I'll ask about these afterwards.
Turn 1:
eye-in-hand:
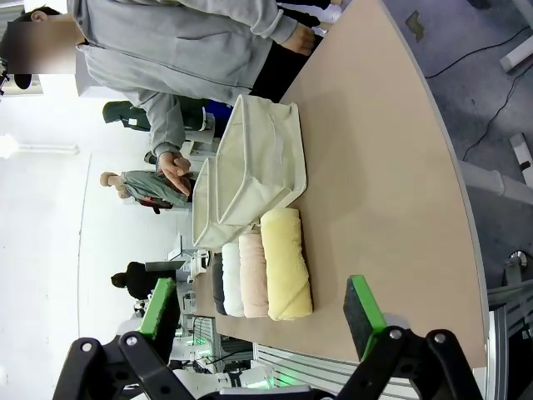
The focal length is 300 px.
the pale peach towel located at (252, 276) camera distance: 27 in.
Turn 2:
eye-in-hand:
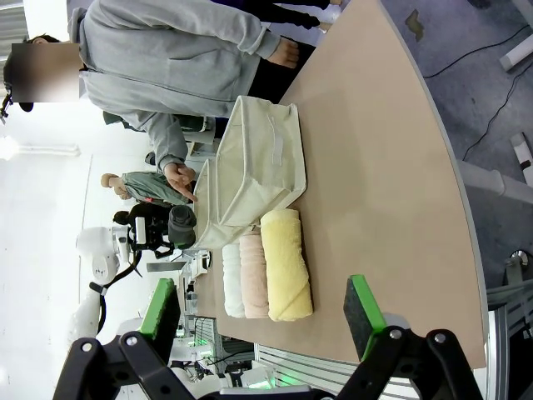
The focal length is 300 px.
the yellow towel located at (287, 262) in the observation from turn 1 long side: 8 in.
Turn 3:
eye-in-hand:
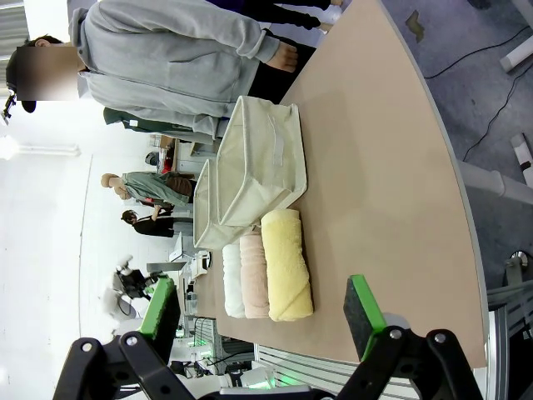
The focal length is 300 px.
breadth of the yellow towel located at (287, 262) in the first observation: 3 in.
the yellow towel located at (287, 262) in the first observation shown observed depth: 21 in.
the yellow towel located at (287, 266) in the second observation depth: 21 in.
